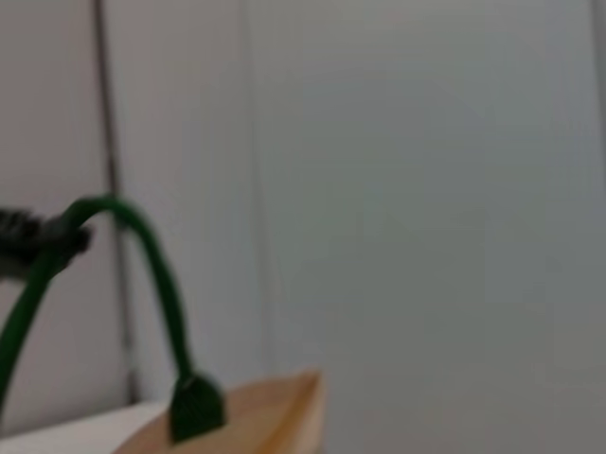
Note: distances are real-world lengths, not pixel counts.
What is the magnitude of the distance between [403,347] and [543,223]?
17.3 centimetres

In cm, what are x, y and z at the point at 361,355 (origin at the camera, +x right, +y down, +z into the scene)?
(5.1, 12.6, 56.8)

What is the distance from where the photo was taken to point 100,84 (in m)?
0.866

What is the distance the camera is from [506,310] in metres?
0.468

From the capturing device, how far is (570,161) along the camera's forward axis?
0.428 meters

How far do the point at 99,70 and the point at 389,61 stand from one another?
518mm

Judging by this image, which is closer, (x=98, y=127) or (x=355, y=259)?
(x=355, y=259)

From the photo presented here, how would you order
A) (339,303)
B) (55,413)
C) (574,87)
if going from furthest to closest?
(55,413)
(339,303)
(574,87)

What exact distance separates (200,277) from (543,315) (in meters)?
0.438

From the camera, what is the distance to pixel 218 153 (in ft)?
2.321

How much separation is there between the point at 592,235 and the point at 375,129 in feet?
0.701

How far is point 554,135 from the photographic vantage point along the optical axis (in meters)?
0.434

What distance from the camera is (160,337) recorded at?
83.0 centimetres

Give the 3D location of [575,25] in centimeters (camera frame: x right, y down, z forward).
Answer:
(19.1, -14.7, 41.7)

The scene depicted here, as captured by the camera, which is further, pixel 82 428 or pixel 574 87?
pixel 82 428

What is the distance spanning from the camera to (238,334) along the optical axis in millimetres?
697

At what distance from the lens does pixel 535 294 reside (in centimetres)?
45.1

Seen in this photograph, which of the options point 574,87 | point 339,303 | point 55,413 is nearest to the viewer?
point 574,87

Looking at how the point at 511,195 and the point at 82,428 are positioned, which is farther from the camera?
the point at 82,428

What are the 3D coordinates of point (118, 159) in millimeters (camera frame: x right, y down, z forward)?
(-287, -104, 868)

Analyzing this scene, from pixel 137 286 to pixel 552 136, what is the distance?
0.637 metres

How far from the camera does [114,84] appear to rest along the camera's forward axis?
2.830 feet

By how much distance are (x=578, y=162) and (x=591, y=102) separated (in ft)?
0.141
